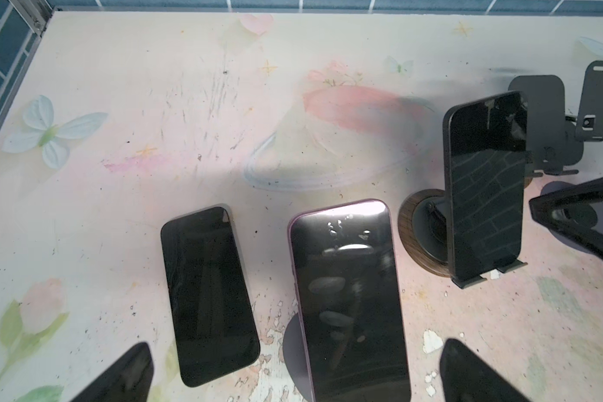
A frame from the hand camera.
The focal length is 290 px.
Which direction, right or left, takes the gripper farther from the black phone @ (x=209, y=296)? right
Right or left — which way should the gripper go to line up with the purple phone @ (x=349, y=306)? right
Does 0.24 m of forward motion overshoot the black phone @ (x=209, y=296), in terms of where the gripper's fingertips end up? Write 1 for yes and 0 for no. 1
